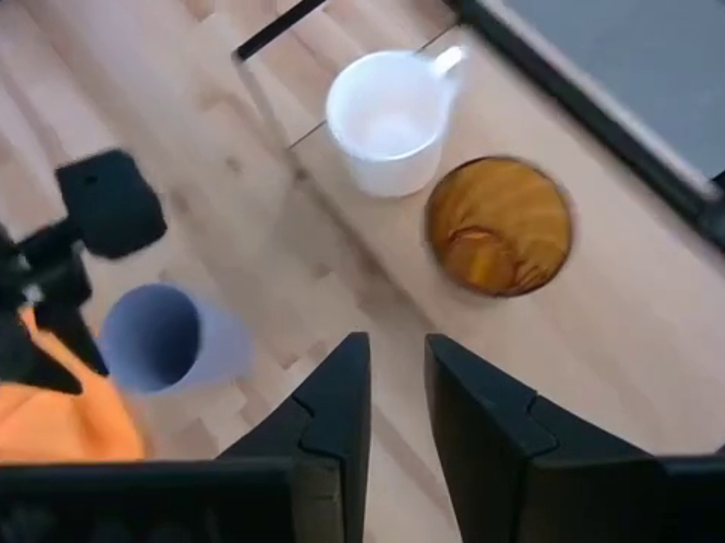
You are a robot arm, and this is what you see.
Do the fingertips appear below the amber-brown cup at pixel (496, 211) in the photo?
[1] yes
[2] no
1
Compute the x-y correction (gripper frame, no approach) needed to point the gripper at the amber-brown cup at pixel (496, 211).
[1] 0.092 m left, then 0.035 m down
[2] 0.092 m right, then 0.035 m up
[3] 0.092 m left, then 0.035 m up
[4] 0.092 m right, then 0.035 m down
4
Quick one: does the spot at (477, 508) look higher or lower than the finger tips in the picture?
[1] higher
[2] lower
2
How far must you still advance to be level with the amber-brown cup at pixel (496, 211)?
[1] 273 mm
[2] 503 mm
1
